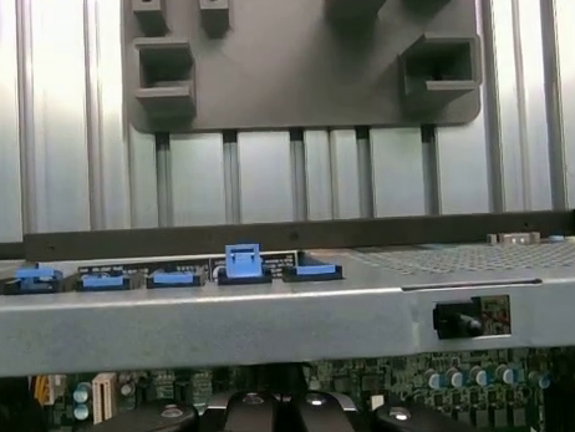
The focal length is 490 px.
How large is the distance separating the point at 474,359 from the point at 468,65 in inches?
6.31

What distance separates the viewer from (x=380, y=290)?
4.83 inches

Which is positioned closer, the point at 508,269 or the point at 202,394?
the point at 508,269

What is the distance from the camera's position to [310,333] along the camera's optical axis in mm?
120

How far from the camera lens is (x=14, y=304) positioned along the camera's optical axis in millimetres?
115

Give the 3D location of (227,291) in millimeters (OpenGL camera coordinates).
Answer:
(-16, -20, -126)

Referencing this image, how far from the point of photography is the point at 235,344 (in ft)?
0.386

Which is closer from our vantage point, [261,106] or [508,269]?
[508,269]

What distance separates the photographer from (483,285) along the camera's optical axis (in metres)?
0.127

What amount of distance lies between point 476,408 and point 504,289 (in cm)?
18.4

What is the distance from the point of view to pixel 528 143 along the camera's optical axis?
1.015ft

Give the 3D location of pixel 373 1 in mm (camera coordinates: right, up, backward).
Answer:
(47, 118, -271)

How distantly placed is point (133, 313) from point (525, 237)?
23.3 centimetres

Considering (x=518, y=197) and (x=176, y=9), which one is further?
(x=518, y=197)

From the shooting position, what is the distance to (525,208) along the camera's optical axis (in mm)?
308

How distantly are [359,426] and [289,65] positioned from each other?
22.7 centimetres

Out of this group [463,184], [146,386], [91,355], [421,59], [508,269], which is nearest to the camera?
[91,355]

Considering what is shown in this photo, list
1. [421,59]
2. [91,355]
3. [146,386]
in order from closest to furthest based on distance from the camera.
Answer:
[91,355] → [146,386] → [421,59]

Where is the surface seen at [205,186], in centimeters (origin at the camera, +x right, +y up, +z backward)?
(-4.8, 1.8, -28.5)

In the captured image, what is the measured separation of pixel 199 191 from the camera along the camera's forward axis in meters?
0.284

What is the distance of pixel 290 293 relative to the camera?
0.395 feet

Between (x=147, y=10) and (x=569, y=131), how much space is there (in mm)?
261

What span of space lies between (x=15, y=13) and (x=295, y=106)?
0.173m
